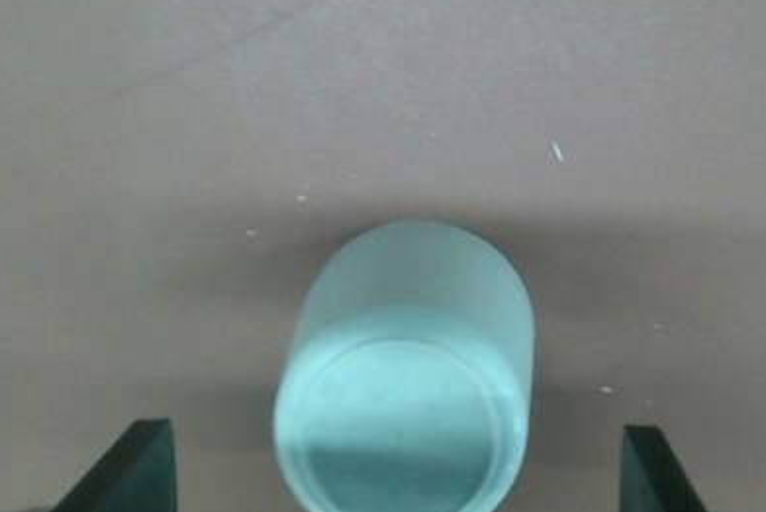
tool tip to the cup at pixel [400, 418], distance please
0.7 centimeters
